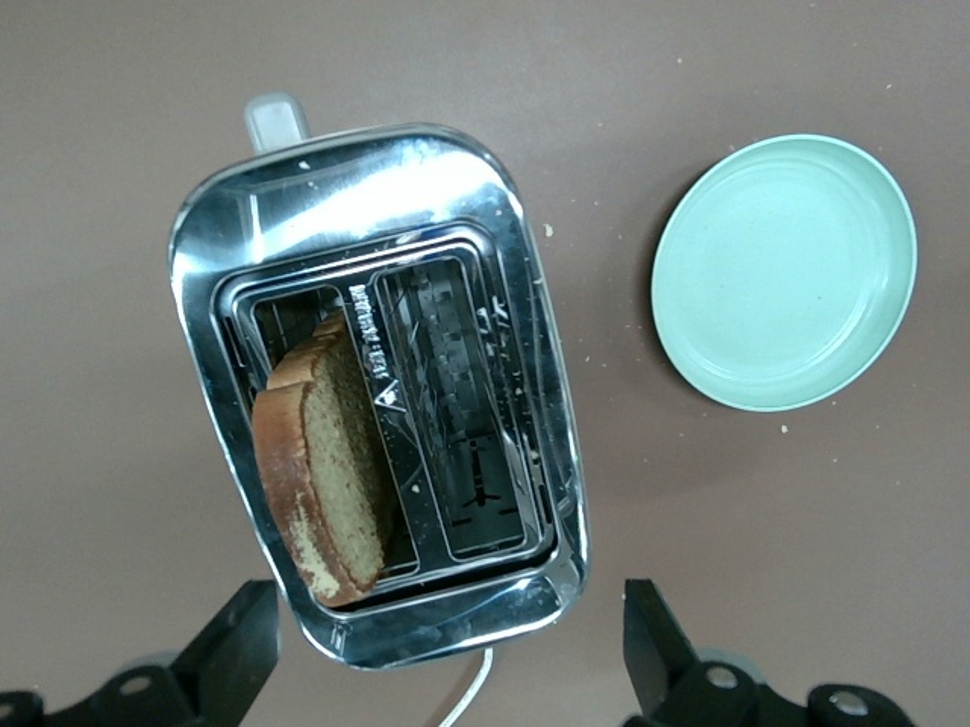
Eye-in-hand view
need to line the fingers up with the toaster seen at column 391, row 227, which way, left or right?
Left.
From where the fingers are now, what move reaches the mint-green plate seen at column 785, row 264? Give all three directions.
Right: 232 millimetres, up: 117 millimetres and forward: 285 millimetres.
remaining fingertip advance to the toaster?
Around 80 millimetres.
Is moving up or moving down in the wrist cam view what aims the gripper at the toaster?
Up.
